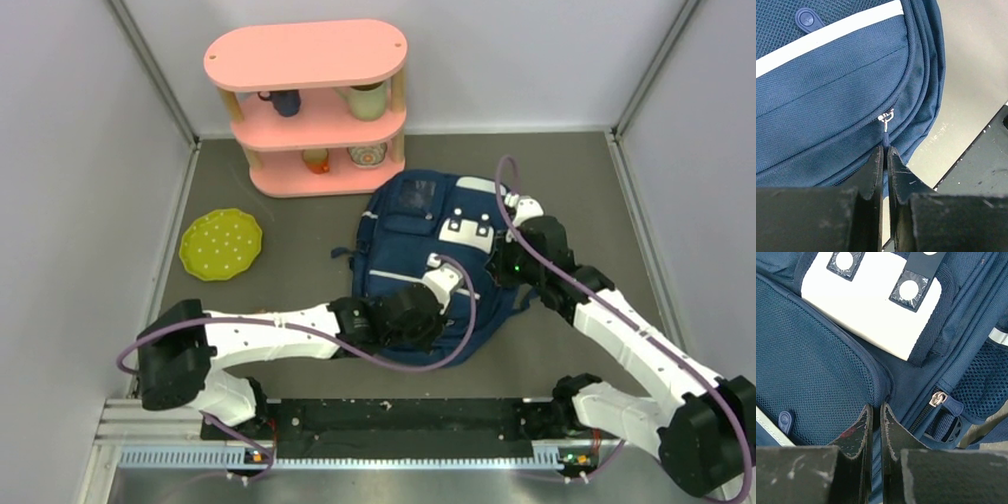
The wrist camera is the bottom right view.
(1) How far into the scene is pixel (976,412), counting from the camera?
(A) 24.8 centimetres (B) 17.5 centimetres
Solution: B
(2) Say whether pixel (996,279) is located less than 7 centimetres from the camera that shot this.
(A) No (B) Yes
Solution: A
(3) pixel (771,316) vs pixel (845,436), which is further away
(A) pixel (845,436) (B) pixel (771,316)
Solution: B
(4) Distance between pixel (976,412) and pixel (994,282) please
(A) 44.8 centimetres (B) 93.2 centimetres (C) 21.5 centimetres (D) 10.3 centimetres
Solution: D
